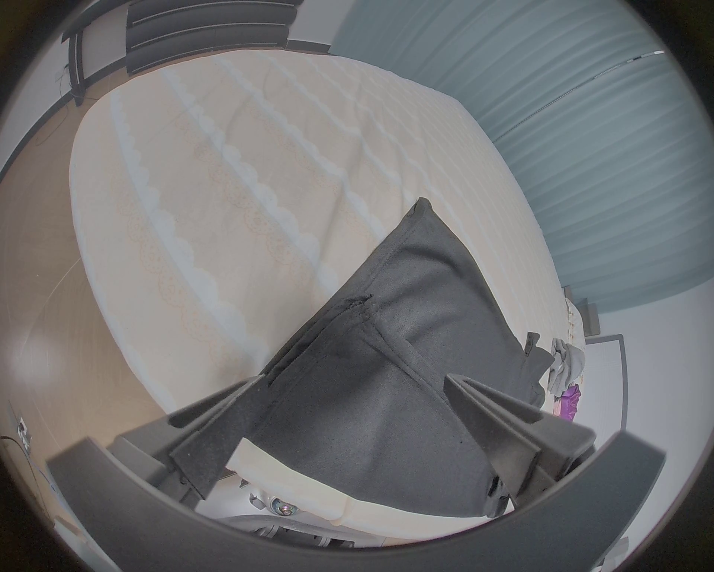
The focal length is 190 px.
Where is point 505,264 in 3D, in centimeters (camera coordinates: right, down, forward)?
(31.8, -4.7, 34.8)

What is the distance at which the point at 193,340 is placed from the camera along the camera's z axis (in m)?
0.098

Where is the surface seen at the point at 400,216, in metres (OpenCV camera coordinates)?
(0.050, -0.079, 0.210)

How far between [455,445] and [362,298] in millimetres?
213

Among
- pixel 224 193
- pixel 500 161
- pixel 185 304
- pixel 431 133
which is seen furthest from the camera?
pixel 500 161

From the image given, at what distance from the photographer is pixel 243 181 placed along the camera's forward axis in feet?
0.438

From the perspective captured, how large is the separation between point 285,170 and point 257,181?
3.0cm

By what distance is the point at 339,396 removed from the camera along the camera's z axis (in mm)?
131

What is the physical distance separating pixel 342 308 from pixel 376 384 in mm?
68

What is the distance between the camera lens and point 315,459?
111mm

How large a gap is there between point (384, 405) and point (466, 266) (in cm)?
19.6

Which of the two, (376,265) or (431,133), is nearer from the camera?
(376,265)

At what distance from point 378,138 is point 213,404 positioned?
1.065ft

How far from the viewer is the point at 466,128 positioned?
54.7cm

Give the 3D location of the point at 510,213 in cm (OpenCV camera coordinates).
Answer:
(48.2, -22.8, 48.3)

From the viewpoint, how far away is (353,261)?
6.63 inches

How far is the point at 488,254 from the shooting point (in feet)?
1.015

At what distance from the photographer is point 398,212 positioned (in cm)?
21.1

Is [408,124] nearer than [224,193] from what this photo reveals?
No

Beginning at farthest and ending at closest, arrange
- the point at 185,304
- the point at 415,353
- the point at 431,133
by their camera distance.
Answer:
the point at 431,133
the point at 415,353
the point at 185,304

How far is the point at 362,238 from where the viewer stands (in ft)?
0.587

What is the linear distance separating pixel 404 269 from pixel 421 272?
0.081ft
